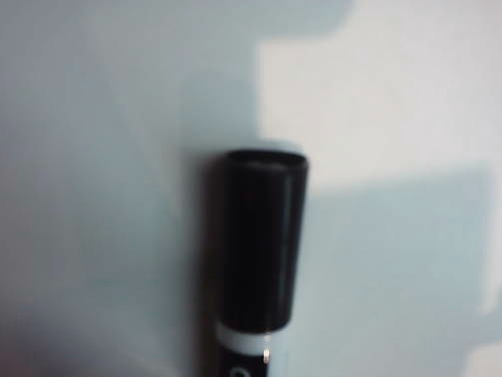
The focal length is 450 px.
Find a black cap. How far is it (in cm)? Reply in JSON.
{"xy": [266, 180], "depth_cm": 7.2}
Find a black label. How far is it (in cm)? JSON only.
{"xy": [242, 373], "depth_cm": 8.6}
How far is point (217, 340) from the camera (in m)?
0.088
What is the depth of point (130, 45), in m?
0.069
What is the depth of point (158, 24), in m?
0.069
